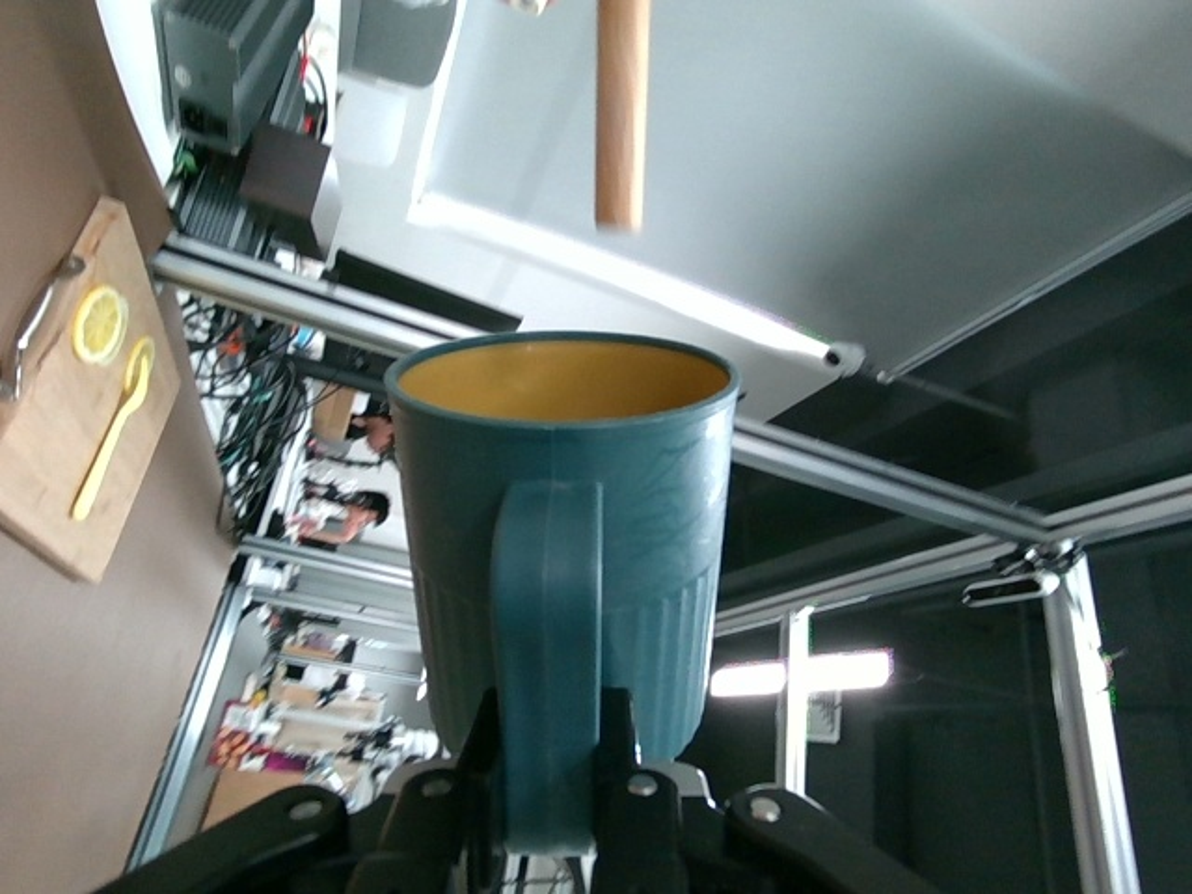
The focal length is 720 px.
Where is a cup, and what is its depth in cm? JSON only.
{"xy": [565, 455], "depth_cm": 12.9}
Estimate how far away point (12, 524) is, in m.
0.523
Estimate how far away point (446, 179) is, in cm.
321.6
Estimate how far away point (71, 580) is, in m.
0.702
